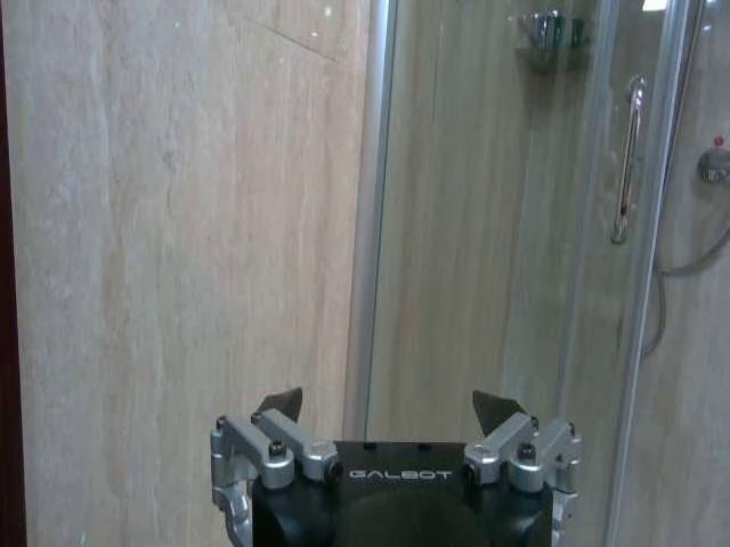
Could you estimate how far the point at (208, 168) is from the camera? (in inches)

19.8

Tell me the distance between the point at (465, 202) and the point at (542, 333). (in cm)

18.5

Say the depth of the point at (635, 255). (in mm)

474

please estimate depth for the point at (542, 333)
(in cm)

52.8

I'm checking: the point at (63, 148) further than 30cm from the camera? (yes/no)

yes

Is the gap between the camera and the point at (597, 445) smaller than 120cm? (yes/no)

yes

